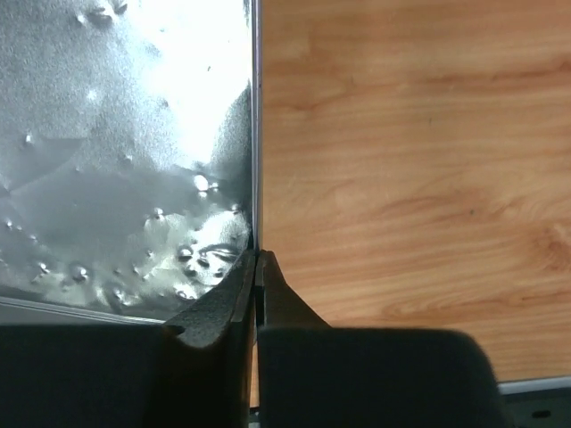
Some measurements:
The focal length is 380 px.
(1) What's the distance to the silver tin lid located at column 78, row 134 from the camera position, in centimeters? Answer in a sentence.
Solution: The silver tin lid located at column 78, row 134 sits 15.2 cm from the camera.
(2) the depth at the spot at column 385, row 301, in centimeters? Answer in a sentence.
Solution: The spot at column 385, row 301 has a depth from the camera of 32.4 cm.
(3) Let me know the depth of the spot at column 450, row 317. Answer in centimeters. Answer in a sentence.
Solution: The estimated depth of the spot at column 450, row 317 from the camera is 32.7 cm.
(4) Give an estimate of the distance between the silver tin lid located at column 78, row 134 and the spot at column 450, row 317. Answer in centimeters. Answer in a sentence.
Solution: The distance of the silver tin lid located at column 78, row 134 from the spot at column 450, row 317 is about 30.8 cm.
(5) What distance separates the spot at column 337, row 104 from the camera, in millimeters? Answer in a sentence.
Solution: The distance between the lens and the spot at column 337, row 104 is 301 mm.
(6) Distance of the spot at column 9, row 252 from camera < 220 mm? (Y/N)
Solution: Y
